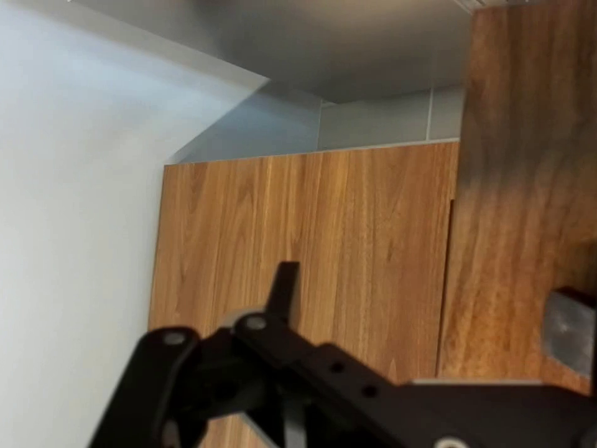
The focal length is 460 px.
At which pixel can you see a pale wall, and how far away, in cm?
[46,249], 67.5 cm

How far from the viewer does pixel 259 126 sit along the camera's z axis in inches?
35.10

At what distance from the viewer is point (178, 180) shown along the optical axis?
726 mm

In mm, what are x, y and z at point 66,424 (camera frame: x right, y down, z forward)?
(-344, 300, 710)

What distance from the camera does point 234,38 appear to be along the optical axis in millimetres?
634

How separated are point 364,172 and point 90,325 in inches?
20.12

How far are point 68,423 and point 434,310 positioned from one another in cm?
61.2

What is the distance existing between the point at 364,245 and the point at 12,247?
1.636 ft

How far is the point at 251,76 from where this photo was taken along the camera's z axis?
34.33 inches

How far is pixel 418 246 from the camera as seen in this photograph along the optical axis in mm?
385

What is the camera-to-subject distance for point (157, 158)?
30.10 inches

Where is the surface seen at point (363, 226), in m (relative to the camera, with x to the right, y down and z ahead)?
(0.063, 0.002, 0.433)

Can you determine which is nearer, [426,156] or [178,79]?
[426,156]

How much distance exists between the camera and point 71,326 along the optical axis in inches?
27.62

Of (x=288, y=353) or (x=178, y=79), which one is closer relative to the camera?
(x=288, y=353)

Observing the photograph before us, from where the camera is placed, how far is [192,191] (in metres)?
0.69

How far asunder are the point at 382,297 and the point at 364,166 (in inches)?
5.01

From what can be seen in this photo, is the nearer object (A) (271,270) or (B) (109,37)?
(A) (271,270)
